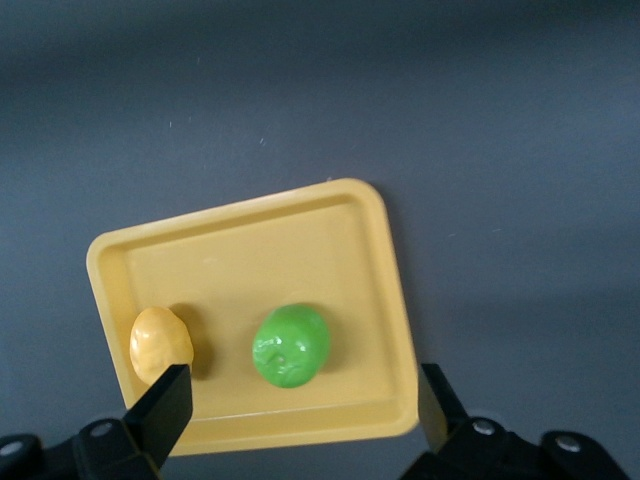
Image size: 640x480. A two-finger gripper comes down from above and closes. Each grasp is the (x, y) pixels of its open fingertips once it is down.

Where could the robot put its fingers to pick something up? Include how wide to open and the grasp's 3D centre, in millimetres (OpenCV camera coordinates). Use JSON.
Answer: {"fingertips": [[252, 321], [331, 369]], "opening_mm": 90, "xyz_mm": [-31, 102, 380]}

